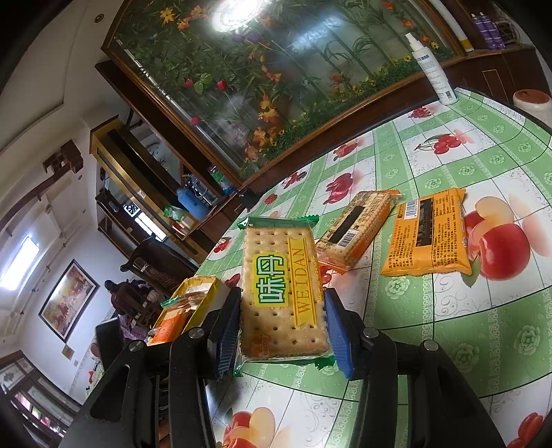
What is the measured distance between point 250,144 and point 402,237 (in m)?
1.404

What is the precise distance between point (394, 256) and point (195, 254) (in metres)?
2.488

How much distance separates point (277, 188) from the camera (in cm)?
64.9

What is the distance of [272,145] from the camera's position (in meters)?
1.311

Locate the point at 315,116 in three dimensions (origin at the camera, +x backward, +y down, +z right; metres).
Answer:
(-1.111, -0.718, 0.203)

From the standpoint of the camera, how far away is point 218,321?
83 mm

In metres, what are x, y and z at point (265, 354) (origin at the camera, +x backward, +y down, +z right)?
(-0.090, 0.056, -0.008)

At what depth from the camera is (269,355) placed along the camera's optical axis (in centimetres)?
9.0

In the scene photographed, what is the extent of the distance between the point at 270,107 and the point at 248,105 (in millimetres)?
149

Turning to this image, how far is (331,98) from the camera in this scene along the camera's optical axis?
1004 mm

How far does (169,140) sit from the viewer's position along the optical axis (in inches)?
57.10

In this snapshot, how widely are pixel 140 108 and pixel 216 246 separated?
1.655 m

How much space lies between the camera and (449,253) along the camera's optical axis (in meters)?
0.117

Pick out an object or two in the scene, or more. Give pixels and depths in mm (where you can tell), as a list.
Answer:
- orange-yellow packet (428, 234): 142 mm
- tan cracker pack (357, 227): 214 mm
- green-edged cracker pack (281, 286): 114 mm
- white spray bottle (433, 69)

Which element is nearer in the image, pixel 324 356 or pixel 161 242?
pixel 324 356

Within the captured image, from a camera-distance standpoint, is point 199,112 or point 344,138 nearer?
point 344,138

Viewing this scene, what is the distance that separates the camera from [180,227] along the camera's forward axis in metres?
2.054

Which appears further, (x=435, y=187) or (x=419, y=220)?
(x=435, y=187)
